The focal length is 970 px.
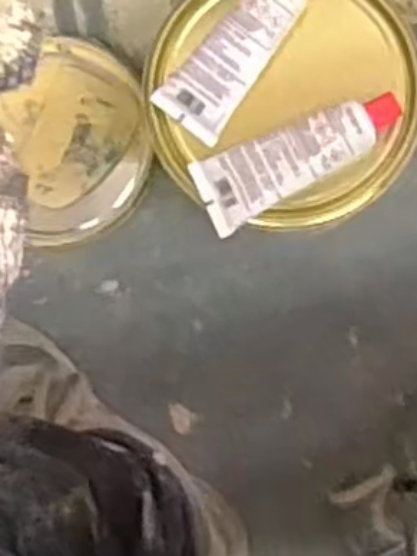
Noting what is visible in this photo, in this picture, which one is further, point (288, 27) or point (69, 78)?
point (69, 78)

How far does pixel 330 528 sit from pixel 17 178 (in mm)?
522

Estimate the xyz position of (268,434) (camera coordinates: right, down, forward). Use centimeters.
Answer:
(4.1, 10.6, 67.6)

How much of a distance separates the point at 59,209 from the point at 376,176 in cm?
23.7

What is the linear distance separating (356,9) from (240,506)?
13.44 inches

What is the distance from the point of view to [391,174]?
560 millimetres

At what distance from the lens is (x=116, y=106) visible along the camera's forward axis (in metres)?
0.680

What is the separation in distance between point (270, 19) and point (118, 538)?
0.951 ft

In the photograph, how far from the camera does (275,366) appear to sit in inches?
26.63

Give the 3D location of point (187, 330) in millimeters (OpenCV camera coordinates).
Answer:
(-15, 36, 681)

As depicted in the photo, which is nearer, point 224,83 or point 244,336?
point 224,83

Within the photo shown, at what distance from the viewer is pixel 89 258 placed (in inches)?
26.90

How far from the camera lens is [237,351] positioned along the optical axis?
679 mm

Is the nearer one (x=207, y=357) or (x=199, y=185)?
(x=199, y=185)

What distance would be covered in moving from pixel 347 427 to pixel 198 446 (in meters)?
0.103

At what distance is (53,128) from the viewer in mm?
683

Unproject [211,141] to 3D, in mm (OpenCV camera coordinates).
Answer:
(2, -78, 550)

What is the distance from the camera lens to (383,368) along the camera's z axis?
67.4 cm

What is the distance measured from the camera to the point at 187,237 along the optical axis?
67.5 centimetres

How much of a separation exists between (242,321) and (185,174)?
0.156m

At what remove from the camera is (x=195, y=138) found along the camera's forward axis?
55.2cm
